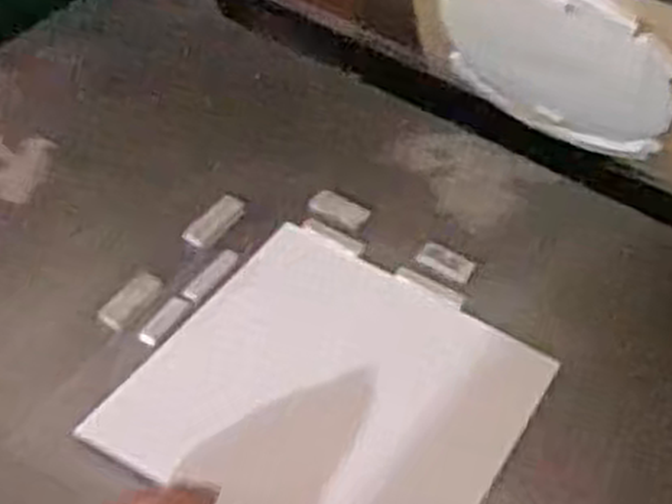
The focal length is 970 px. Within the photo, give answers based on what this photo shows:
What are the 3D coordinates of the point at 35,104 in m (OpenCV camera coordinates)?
(-0.278, -0.139, 0.958)

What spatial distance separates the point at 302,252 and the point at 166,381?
0.167 m

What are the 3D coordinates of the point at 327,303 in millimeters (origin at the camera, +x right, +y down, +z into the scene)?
(-4, 42, 796)

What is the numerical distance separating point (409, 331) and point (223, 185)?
22.1 centimetres

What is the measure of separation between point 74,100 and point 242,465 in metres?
0.450

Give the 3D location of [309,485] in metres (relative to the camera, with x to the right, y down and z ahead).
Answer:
(-0.015, 0.162, 0.677)

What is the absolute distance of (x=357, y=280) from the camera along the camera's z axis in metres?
0.815

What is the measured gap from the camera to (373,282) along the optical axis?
0.814 meters

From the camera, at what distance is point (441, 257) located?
0.834 meters

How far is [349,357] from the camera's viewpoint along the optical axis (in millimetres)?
763

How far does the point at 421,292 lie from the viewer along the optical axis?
81.1 cm

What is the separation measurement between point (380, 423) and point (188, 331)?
0.547 feet

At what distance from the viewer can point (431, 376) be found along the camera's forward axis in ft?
2.475

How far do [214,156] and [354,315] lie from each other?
217 millimetres

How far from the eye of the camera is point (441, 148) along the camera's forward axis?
95.6 cm

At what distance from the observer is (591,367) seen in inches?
29.65

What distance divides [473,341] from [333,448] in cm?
15.1

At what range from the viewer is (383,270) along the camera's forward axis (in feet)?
2.705
